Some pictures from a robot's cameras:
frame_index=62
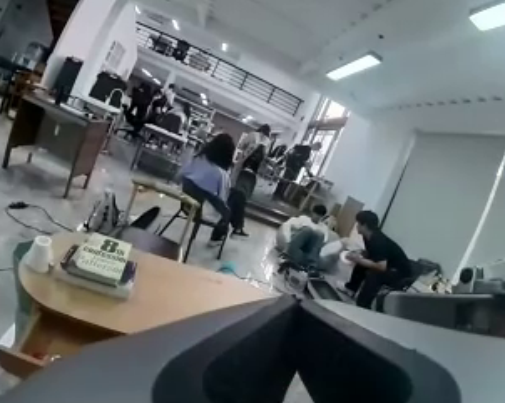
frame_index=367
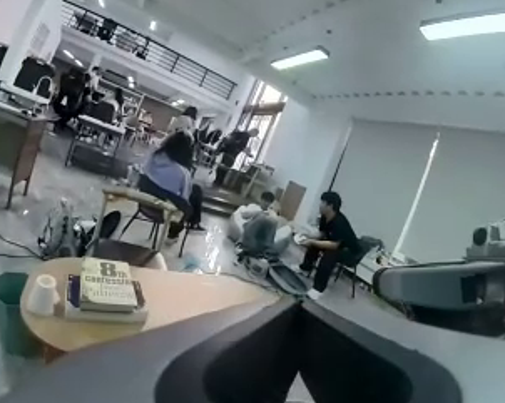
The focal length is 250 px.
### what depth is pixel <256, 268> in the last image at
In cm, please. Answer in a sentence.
It's about 265 centimeters away.

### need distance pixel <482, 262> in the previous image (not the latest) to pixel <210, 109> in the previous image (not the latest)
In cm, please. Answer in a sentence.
It comes to 559 centimeters.

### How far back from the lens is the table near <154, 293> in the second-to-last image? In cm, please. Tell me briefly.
Around 92 centimeters.

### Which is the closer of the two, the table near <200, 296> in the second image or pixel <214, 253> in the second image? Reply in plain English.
The table near <200, 296> in the second image, by the look of it.

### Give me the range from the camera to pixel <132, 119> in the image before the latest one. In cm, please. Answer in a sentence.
I'd estimate 477 centimeters.

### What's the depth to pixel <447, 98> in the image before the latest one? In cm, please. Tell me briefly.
About 277 centimeters.

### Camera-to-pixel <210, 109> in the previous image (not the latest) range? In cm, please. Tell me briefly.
Depth: 542 centimeters.

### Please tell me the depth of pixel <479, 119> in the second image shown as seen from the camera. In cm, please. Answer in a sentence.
It's roughly 235 centimeters from the lens.

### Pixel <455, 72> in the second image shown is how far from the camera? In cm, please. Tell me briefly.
210 centimeters, roughly.

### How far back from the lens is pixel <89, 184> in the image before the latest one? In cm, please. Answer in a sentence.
Pixel <89, 184> in the image before the latest one sits about 273 centimeters away.

